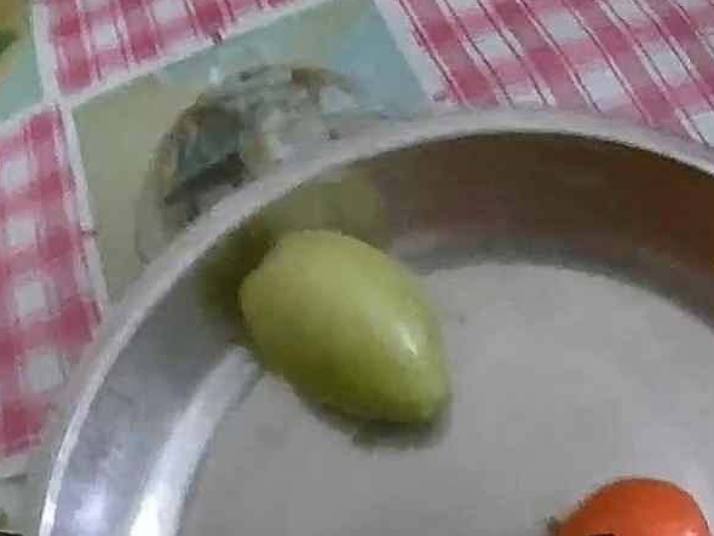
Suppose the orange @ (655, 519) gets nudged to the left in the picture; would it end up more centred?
Yes
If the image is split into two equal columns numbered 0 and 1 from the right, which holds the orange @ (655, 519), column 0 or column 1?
Column 0
